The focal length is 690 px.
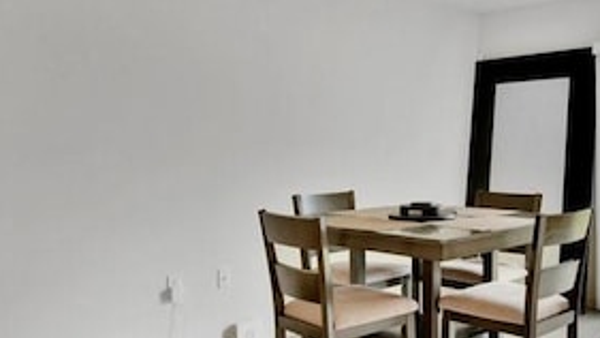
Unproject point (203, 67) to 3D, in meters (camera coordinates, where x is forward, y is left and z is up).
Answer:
(4.13, 0.54, 0.59)

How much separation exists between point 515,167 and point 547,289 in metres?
2.95

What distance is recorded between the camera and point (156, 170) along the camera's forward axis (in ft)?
13.1

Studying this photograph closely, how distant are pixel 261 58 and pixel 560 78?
231 cm

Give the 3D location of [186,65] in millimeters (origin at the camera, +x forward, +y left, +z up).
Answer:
(4069, 621, 594)

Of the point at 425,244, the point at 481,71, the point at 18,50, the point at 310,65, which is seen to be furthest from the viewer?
the point at 481,71

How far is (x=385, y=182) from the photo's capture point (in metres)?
4.99

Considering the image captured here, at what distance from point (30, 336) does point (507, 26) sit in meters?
3.95

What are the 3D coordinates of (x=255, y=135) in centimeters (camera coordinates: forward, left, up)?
(435, 26, 21)

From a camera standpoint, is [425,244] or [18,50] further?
[18,50]

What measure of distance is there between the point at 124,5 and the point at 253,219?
4.72 ft

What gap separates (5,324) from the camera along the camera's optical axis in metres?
3.59

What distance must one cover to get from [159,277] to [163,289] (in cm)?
8

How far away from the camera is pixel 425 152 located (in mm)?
5263

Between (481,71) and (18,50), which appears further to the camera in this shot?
(481,71)

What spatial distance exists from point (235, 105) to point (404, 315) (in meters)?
1.98

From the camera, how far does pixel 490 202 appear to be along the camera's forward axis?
370 centimetres

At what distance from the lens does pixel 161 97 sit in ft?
13.1

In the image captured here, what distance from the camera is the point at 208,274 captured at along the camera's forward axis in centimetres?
420

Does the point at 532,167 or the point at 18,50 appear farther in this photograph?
the point at 532,167

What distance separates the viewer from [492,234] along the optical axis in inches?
103

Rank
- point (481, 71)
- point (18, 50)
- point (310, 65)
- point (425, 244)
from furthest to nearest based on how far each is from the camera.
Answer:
point (481, 71) → point (310, 65) → point (18, 50) → point (425, 244)

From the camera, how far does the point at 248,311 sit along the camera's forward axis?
4.36 metres
